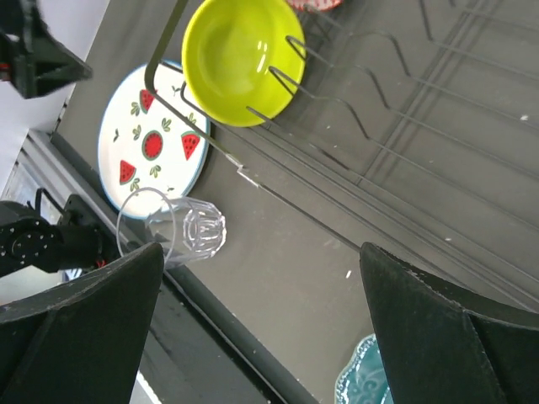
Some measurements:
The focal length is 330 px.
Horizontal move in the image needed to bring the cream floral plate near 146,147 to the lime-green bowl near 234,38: right.
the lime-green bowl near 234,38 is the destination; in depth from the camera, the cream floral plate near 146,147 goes closer
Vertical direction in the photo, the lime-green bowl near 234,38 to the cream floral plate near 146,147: down.
